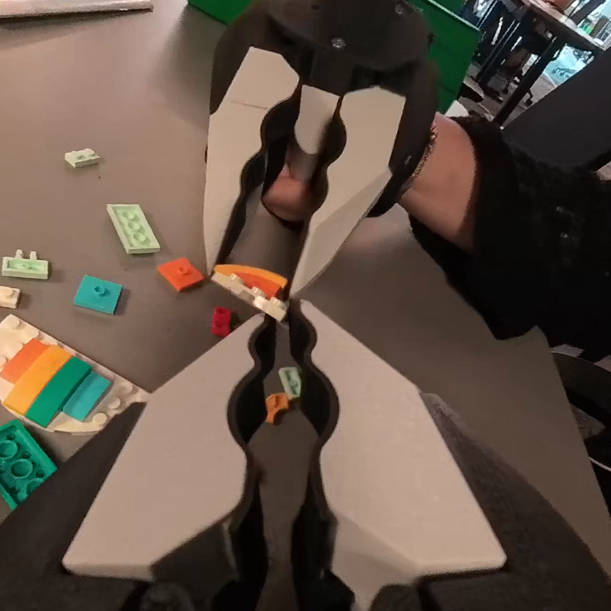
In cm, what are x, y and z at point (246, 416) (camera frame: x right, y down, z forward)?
(-1.3, 2.5, 9.7)

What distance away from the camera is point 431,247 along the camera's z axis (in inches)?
13.89

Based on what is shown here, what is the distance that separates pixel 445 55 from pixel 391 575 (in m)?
0.50

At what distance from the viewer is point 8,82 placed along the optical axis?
10.57 inches

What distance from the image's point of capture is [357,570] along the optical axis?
6.6 cm

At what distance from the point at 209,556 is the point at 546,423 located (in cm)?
26.6

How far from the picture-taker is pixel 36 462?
13.5 centimetres

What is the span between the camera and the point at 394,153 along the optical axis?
18.4 centimetres

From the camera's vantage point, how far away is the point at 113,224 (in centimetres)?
22.8

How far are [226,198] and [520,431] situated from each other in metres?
0.21

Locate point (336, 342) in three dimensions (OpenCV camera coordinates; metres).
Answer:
(0.008, 0.010, 0.115)

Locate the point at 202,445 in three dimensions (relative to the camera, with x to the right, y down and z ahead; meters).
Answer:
(-0.019, 0.026, 0.081)

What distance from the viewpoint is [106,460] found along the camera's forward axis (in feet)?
0.25

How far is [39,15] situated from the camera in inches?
13.29

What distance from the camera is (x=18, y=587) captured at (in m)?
0.06
